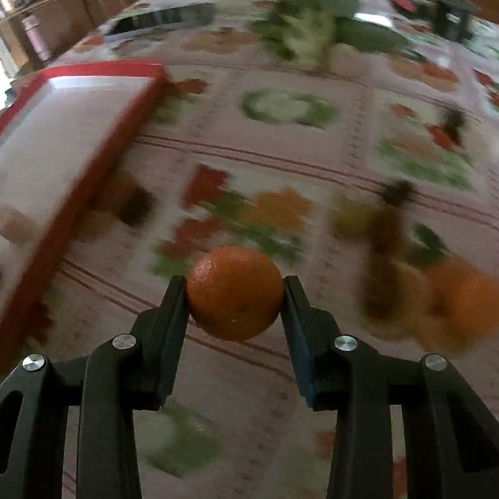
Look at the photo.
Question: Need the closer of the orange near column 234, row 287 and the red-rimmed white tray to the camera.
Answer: orange

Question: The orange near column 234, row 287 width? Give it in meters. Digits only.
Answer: 0.034

